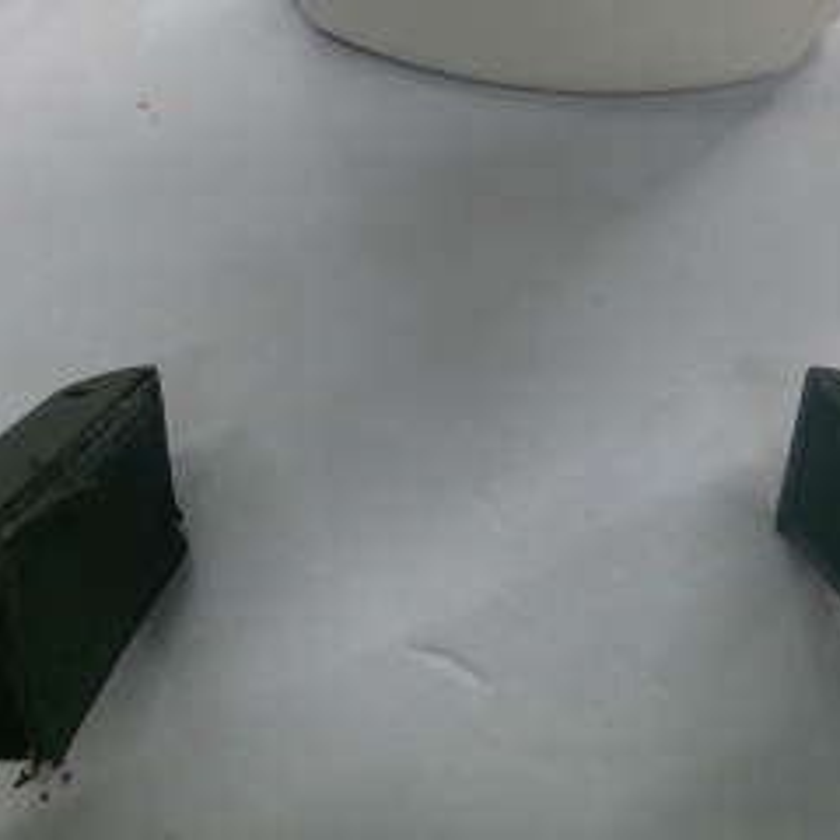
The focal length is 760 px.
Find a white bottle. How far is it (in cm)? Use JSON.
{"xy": [575, 40], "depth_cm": 12.8}
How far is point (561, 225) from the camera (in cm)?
12.2
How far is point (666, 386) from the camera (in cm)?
11.0
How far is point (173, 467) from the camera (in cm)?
10.4
